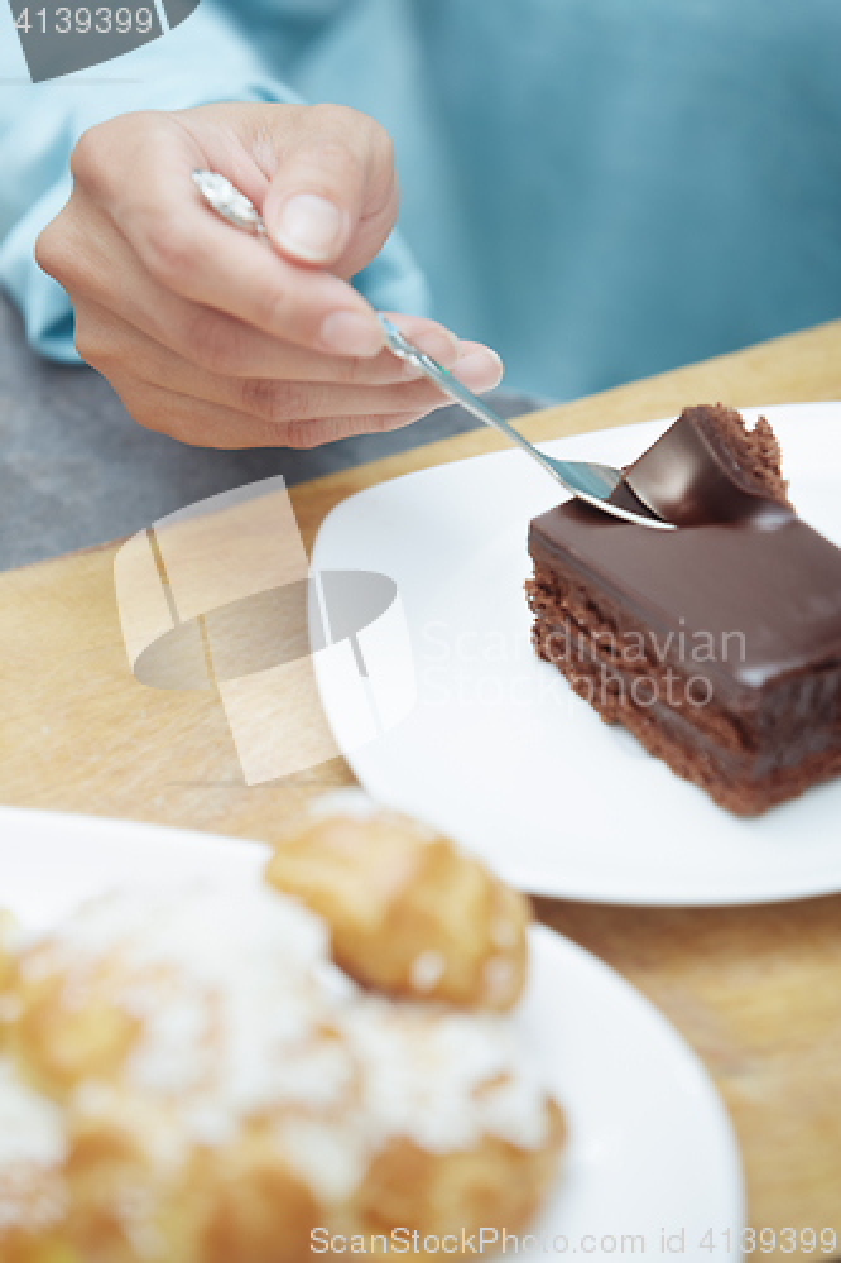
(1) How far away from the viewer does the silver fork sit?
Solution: around 14.8 inches
